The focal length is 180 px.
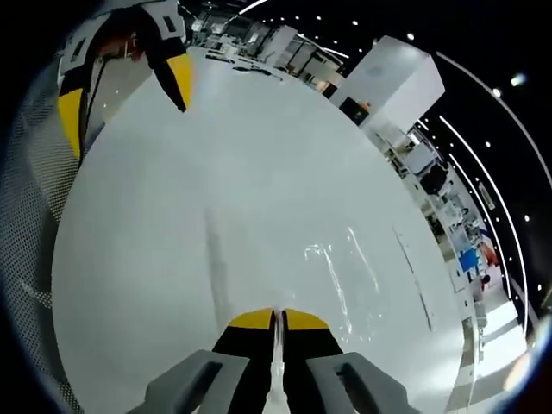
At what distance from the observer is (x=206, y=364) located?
48 millimetres

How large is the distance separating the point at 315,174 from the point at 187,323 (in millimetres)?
301

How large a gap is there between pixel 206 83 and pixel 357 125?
7.506 ft

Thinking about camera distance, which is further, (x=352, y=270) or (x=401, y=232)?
(x=401, y=232)

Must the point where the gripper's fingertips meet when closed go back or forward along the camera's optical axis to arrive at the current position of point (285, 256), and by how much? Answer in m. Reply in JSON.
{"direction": "forward", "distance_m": 0.064}

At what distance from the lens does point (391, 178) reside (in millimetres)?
698

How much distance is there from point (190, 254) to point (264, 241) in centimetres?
7.7

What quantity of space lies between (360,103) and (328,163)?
2.403m

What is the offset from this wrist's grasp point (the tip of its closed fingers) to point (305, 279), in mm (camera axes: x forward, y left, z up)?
(60, -20, -5)

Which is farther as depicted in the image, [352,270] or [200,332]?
[352,270]

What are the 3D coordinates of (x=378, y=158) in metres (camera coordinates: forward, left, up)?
(0.769, -0.510, 0.324)

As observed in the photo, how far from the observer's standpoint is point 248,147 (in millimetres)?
268

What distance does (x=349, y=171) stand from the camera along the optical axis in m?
0.430

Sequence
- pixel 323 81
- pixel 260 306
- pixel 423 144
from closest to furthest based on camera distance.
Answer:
1. pixel 260 306
2. pixel 423 144
3. pixel 323 81

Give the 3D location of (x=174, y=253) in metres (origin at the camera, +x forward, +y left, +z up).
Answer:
(0.135, 0.085, -0.025)

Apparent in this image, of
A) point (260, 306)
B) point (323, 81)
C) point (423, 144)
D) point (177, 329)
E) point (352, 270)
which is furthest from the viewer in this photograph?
point (323, 81)

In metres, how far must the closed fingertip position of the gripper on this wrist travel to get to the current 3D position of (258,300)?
0.037

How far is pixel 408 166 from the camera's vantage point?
1.723 meters

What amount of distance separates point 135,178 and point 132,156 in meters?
0.038

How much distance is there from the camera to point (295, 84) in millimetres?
936

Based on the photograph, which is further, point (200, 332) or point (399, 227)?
point (399, 227)

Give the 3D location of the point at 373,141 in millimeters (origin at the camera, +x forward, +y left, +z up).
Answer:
(2198, -1413, 1198)

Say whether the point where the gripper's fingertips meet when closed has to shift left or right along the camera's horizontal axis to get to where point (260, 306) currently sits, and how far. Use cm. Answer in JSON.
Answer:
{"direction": "left", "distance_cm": 2.5}

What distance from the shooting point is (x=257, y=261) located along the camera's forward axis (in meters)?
0.172

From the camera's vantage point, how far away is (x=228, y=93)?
0.369 m

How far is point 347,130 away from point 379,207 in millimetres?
521

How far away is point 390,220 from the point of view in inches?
16.01
